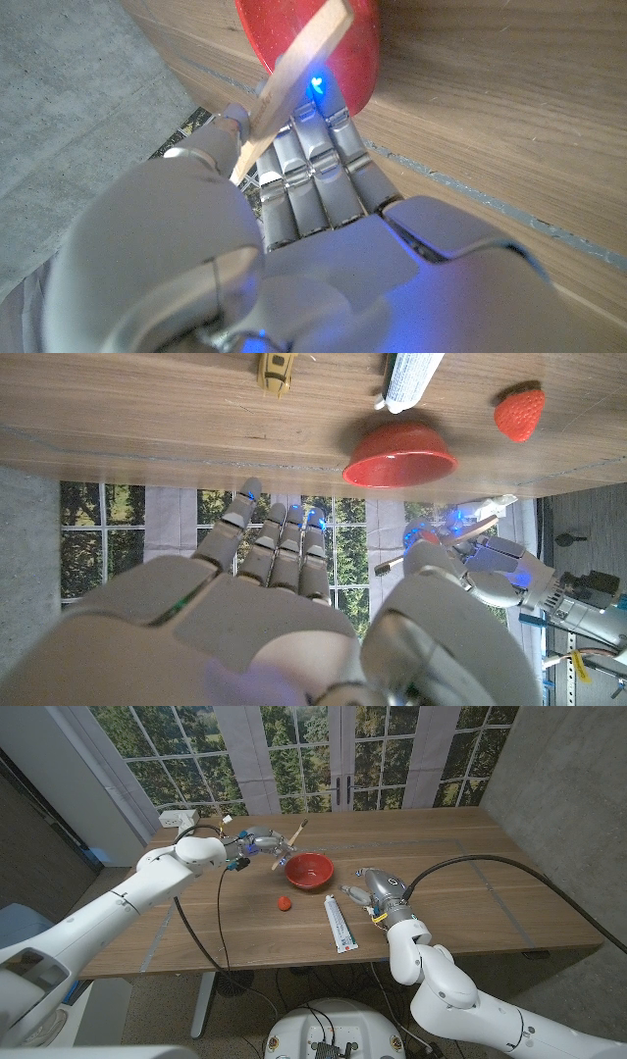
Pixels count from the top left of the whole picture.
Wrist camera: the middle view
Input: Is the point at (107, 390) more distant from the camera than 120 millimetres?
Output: yes
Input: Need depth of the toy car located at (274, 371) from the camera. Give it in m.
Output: around 0.200 metres
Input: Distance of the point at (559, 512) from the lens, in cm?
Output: around 153.9 centimetres
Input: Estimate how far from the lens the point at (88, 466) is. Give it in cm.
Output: around 50.9 centimetres
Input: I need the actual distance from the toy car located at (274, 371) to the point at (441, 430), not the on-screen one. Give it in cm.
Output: around 25.1 centimetres
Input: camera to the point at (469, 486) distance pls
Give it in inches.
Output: around 23.6 inches
